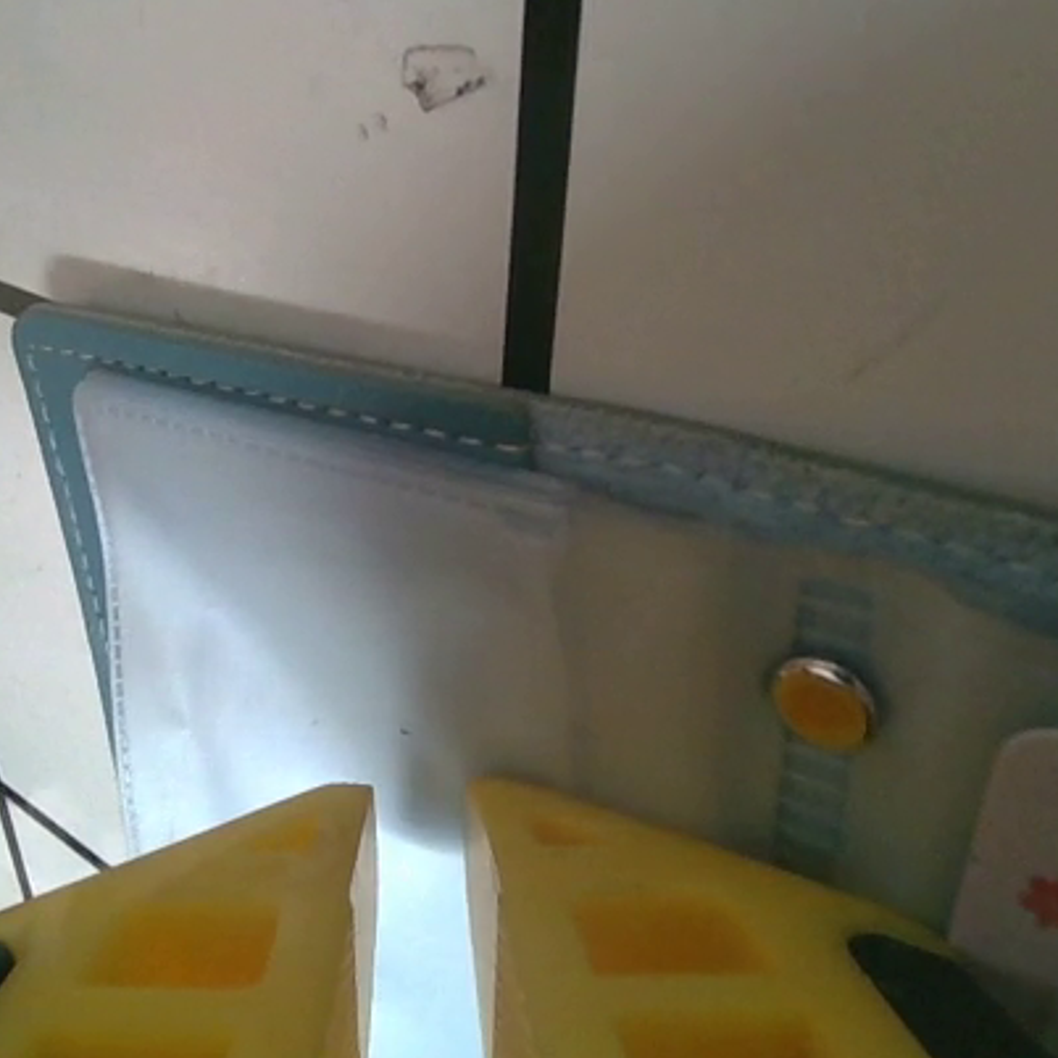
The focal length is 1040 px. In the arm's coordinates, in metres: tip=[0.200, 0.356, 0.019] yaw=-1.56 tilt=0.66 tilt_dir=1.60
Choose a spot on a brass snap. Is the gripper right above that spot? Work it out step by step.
Brass snap: at (825, 706)
Where the gripper would land: (441, 816)
Error right in the image ~ 0.030 m
Error up in the image ~ 0.029 m
Image right, in the arm's axes = (cos(yaw), sin(yaw)) = (cos(-1.56), sin(-1.56)) = (0.011, -1.000)
Image up, in the arm's axes = (-sin(yaw), cos(yaw)) = (1.000, 0.011)
Move = error right * image right + error up * image up = 0.030 * (0.011, -1.000) + 0.029 * (1.000, 0.011) = (0.029, -0.030) m
New position = tip + move = (0.200, 0.356) + (0.029, -0.030) = (0.229, 0.326) m
Length of the move = sqrt(0.029**2 + (-0.030)**2) = 0.042 m
Lined up (within 0.02 m)? 0.042 >= 0.02, so no
